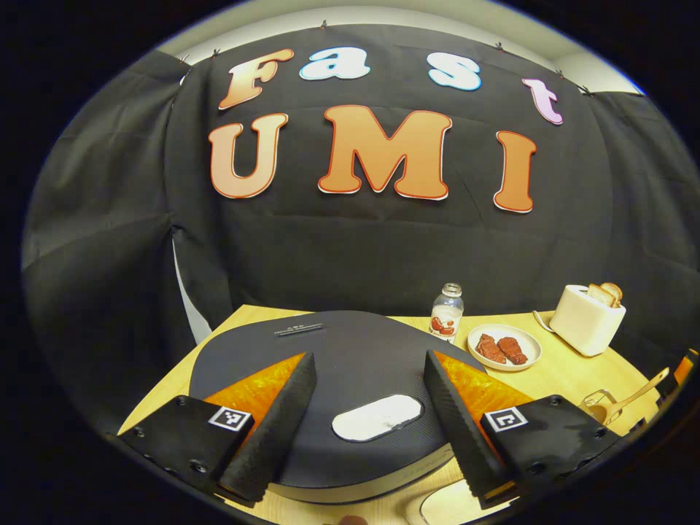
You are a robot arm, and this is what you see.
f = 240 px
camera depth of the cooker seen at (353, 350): 0.183 meters
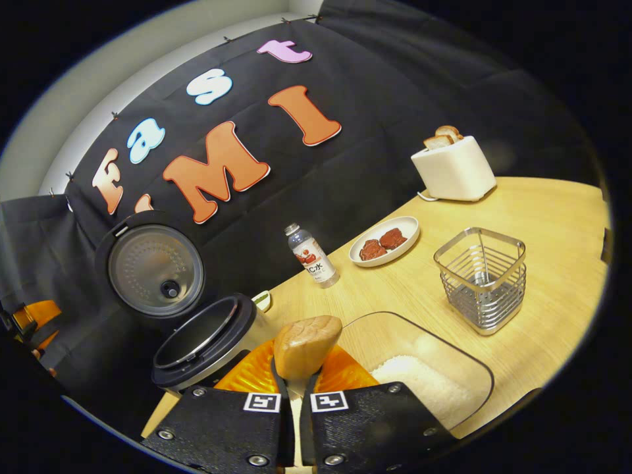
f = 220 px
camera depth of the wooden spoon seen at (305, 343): 0.085 meters
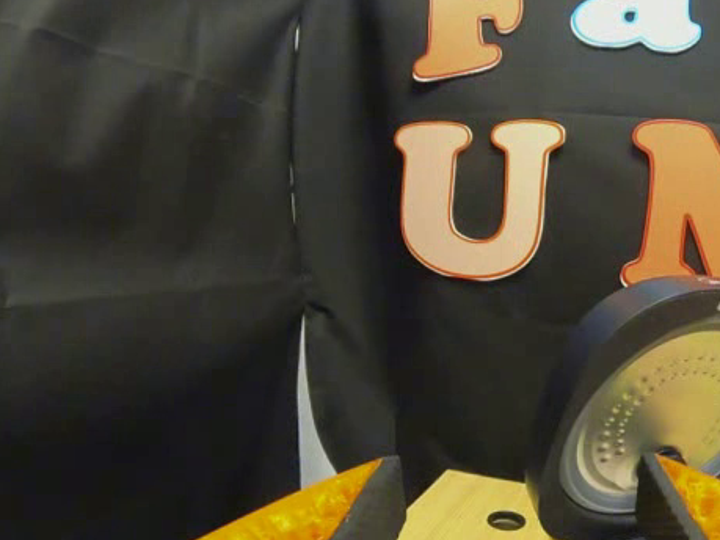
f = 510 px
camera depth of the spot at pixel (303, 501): 0.122 meters
